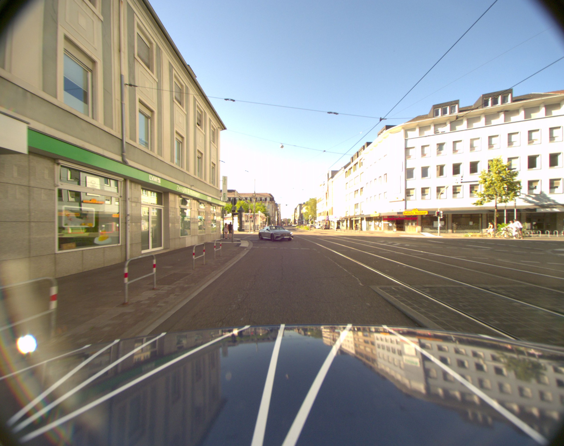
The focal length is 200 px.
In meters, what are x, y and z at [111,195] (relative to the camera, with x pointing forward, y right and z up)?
(7.46, -6.46, 1.13)

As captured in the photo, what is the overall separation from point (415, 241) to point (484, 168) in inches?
780

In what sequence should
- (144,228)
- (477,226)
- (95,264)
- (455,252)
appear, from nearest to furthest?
(95,264)
(144,228)
(455,252)
(477,226)

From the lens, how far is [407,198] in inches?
1175

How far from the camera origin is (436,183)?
2819 cm

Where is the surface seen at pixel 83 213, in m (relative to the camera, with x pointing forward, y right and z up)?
(6.73, -6.80, 0.38)

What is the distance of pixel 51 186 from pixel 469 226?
125 ft

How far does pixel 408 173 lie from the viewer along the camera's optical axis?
3228 cm

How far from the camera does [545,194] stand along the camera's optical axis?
23831mm

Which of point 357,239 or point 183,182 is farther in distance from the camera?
point 357,239

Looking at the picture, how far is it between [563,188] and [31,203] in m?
43.4

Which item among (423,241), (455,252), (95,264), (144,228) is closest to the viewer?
(95,264)

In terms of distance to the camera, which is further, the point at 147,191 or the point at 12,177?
the point at 147,191

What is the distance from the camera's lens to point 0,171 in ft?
14.4

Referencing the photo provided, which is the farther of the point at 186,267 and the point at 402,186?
the point at 402,186

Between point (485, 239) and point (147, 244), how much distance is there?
87.3 ft

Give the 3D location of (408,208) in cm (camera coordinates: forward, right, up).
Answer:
(2965, 1872, 249)

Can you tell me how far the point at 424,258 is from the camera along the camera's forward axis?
8.74 meters

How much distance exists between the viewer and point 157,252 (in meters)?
10.3

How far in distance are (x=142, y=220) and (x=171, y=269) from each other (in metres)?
3.72

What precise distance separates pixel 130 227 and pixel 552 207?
136 feet

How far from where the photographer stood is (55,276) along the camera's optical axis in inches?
215

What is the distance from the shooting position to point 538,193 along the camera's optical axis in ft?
79.1
